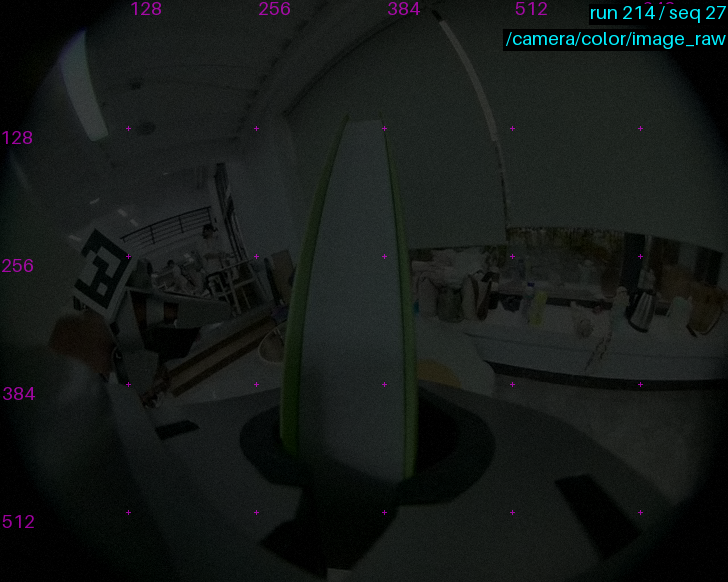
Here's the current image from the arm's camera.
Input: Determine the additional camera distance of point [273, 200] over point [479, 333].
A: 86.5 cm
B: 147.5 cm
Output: A
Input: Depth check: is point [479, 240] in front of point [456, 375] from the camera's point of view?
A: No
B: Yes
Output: A
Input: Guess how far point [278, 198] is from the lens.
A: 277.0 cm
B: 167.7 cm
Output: B
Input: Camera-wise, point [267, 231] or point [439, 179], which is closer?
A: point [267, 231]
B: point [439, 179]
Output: B
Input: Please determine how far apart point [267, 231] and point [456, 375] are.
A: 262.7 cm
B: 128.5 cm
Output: A
